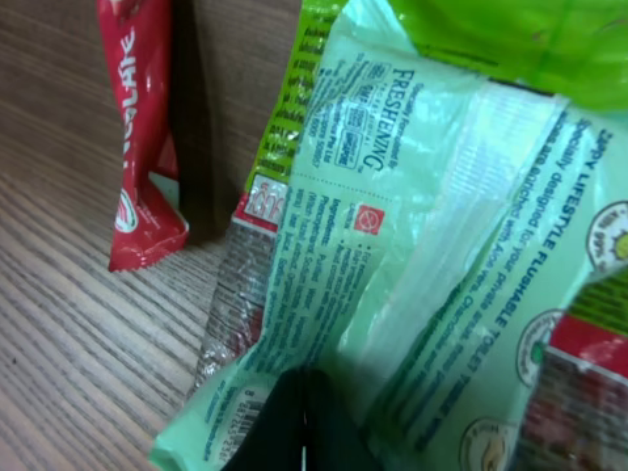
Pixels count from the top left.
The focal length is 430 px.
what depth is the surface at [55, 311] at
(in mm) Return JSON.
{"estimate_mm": 171}
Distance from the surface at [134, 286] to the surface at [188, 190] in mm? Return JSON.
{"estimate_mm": 43}
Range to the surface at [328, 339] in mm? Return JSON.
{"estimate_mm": 98}
